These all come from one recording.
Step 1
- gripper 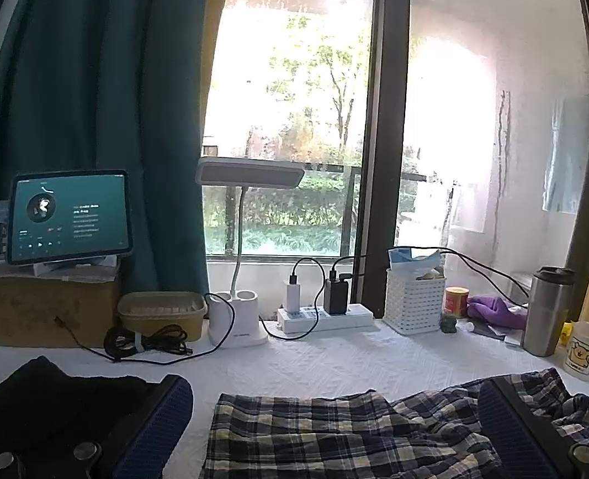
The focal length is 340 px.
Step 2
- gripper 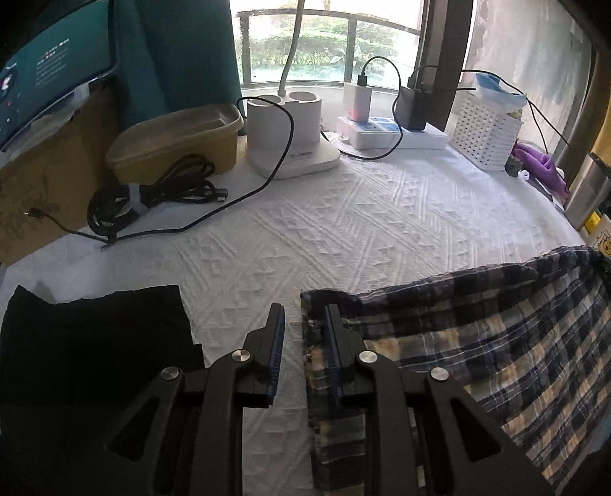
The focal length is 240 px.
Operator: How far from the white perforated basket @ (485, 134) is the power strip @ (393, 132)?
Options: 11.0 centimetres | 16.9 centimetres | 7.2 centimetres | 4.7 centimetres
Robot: 16.9 centimetres
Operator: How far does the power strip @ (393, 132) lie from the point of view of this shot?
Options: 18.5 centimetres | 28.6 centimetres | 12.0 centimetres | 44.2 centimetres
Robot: 28.6 centimetres
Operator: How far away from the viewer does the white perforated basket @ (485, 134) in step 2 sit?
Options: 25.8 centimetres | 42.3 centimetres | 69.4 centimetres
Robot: 25.8 centimetres
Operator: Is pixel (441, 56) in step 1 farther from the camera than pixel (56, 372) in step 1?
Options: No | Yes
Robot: Yes
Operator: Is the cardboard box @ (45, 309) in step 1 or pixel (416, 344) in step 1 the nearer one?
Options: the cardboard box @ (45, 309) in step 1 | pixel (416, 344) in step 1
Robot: the cardboard box @ (45, 309) in step 1
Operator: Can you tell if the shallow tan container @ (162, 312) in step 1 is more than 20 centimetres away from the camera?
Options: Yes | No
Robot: Yes
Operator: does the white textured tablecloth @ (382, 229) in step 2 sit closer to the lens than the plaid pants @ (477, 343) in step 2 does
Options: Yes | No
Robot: No
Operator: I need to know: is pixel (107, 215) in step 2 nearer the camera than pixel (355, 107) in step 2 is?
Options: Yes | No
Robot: Yes
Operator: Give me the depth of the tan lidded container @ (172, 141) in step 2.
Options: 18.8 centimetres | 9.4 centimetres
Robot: 18.8 centimetres
